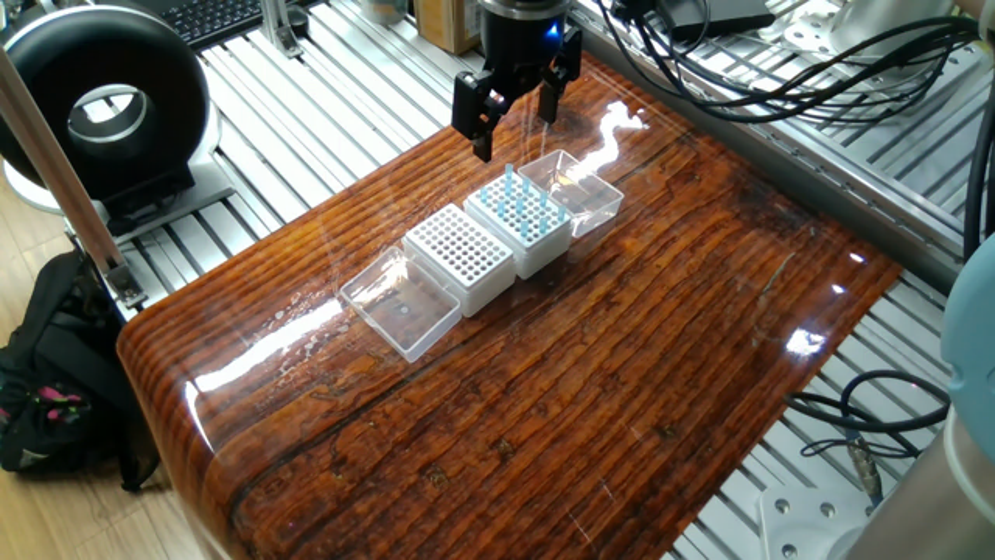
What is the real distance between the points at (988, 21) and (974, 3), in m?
0.011
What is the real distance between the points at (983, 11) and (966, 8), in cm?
1.2
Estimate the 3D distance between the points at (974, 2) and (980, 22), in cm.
1.5
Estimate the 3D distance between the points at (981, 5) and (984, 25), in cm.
1.5
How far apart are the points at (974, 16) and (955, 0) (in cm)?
1.2
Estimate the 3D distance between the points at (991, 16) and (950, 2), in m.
0.028
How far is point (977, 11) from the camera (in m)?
0.359
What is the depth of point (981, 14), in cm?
35.8
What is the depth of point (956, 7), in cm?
37.3
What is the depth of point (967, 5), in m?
0.362
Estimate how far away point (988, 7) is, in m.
0.351
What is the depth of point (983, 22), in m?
0.363
